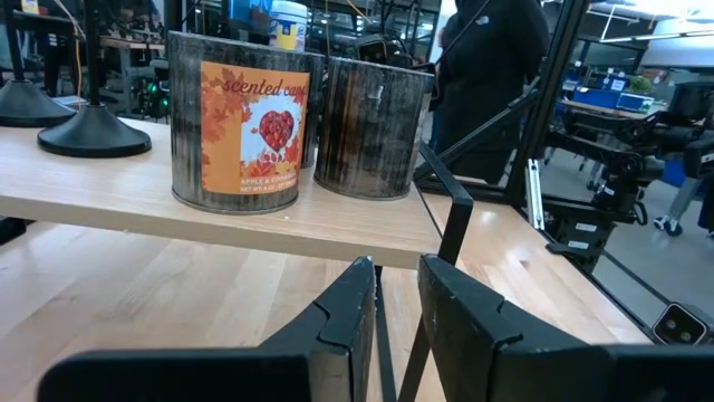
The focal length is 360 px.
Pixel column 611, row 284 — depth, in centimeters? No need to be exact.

208cm

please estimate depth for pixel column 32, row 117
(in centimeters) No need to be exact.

28cm

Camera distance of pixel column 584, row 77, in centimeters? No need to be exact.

437cm

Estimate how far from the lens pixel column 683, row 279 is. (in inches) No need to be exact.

89in

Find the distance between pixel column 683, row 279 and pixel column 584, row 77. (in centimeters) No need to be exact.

301cm

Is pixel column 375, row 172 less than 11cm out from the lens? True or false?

false

